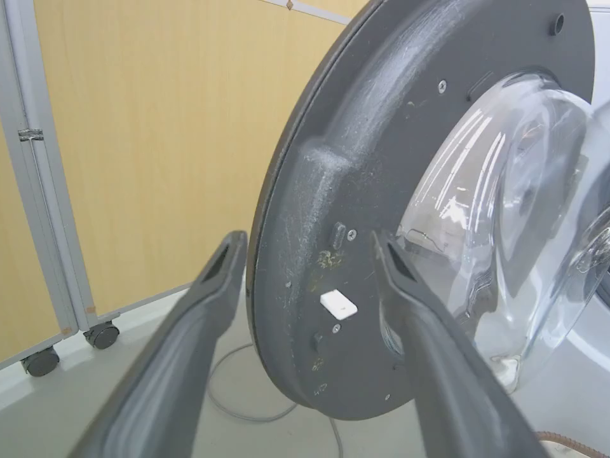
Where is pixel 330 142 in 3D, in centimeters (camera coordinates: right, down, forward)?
(1.4, -4.9, 17.4)

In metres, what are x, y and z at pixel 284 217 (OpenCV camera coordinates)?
(-0.011, -0.006, 0.173)

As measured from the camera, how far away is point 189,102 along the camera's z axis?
2.130ft

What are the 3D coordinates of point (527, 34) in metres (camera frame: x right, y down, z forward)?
(0.165, -0.145, 0.214)

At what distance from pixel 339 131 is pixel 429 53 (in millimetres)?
70

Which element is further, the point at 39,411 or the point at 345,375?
the point at 39,411

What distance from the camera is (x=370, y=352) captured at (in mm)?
245

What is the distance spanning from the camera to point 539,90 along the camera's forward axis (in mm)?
226

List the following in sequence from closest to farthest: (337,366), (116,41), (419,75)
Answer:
(419,75)
(337,366)
(116,41)

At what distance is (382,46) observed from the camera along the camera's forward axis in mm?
176

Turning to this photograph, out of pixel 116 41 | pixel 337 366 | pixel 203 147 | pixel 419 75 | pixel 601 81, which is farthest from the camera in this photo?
pixel 203 147

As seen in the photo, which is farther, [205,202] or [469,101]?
[205,202]

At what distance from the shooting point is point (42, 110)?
1.599 ft

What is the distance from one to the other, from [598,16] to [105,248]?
0.905 m

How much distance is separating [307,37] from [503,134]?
0.736 m

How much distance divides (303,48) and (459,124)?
717mm

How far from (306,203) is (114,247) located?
0.636 metres

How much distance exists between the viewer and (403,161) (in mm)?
190

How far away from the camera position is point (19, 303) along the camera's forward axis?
0.572 meters

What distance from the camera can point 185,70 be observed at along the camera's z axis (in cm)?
61.8

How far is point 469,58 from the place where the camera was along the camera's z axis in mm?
192

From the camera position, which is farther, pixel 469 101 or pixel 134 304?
pixel 134 304

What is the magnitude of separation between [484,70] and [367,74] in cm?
9.4
